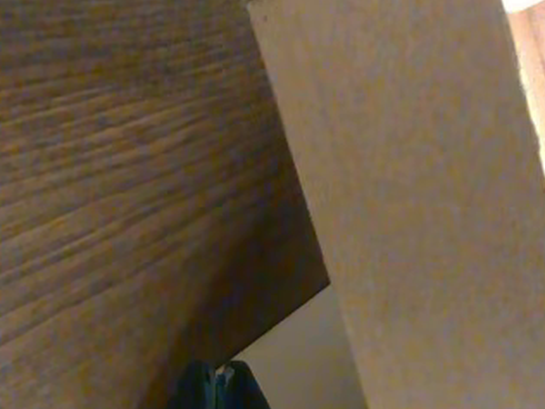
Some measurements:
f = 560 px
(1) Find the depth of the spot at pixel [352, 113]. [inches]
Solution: 3.4 inches, roughly.
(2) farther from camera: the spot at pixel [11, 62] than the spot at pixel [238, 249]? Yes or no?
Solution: no
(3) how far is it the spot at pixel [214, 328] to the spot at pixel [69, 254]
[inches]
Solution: Around 2.9 inches.
